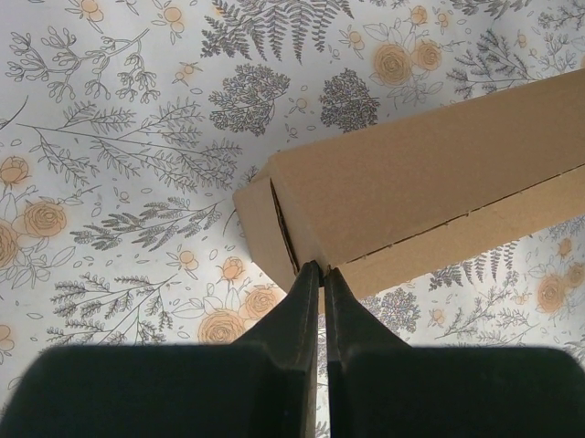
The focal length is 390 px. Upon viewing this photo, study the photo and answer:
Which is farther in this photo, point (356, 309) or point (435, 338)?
point (435, 338)

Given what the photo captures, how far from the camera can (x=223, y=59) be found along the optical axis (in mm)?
332

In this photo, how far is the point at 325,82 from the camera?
352 mm

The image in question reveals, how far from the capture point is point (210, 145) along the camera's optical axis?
1.091ft

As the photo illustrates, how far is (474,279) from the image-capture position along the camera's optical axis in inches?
15.66

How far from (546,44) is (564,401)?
501mm

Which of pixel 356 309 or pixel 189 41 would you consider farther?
pixel 189 41

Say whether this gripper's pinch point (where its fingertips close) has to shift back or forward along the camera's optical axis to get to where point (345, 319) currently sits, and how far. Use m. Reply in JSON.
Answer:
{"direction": "back", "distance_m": 0.058}

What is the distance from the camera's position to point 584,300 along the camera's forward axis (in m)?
0.436

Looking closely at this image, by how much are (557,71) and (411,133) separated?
37.0 centimetres

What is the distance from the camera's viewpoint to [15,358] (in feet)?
1.013

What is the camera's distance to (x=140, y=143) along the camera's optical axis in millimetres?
321

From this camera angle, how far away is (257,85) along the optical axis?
33.8 cm

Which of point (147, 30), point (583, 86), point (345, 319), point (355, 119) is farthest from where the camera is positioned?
point (355, 119)

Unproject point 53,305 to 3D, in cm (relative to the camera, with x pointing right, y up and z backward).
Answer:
(-17.9, -6.5, -31.3)

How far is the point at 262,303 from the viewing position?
13.71 inches

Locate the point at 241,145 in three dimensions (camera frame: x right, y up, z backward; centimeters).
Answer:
(-4.2, 6.2, -33.8)

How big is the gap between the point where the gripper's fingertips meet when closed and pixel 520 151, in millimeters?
98

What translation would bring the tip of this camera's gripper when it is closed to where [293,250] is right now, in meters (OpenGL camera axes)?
(-0.012, 0.007, -0.022)

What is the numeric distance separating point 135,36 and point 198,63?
0.049 m

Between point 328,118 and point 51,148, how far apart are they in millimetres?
219

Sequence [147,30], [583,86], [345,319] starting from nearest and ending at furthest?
[345,319], [583,86], [147,30]

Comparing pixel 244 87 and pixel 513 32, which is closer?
pixel 244 87

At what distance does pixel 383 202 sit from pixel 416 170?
0.023m

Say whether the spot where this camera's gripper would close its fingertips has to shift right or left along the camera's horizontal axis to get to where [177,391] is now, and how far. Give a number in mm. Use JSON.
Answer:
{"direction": "left", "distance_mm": 22}

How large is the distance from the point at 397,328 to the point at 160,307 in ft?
0.719

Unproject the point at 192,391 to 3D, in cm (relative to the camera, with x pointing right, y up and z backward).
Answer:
(-0.8, -1.4, -3.2)
